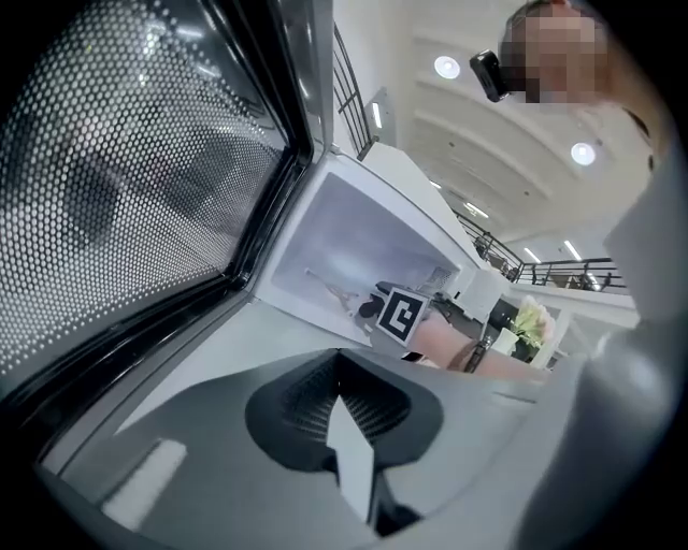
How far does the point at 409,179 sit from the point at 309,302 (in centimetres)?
378.1

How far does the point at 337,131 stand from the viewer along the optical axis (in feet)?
7.561

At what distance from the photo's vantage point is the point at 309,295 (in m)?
0.250

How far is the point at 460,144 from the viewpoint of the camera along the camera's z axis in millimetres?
2961

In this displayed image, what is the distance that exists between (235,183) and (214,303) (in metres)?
0.100

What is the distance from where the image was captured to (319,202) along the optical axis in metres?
0.204

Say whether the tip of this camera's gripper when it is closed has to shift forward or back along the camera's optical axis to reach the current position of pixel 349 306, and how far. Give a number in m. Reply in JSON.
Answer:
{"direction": "forward", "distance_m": 0.171}

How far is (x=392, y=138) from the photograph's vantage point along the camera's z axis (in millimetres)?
3555

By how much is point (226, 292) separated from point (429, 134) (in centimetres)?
555.0

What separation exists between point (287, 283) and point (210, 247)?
0.135 meters

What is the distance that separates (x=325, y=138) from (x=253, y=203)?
94mm

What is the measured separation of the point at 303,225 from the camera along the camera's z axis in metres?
0.209

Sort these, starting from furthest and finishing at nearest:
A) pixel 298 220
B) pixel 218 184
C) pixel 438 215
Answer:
pixel 438 215 → pixel 298 220 → pixel 218 184

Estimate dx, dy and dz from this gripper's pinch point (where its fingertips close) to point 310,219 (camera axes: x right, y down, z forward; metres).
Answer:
(-0.049, -0.127, 0.100)

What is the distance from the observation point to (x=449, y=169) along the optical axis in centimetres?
374.7

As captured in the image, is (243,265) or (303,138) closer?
(303,138)

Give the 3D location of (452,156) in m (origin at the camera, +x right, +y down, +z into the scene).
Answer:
(3.076, -3.268, 3.396)

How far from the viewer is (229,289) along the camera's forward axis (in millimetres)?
145

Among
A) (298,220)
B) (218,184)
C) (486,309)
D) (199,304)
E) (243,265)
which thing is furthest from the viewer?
(486,309)

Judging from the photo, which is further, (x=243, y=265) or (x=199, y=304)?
(x=243, y=265)

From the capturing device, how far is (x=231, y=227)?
118mm

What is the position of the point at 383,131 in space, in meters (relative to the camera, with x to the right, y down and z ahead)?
(1.140, -3.837, 3.471)

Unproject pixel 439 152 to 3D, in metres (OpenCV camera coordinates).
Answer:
(2.773, -3.454, 3.539)

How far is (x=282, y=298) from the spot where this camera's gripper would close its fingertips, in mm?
158

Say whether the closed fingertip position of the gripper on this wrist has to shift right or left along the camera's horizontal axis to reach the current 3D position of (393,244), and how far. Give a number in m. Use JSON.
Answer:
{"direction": "right", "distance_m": 0.078}

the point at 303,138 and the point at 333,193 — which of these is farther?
the point at 333,193
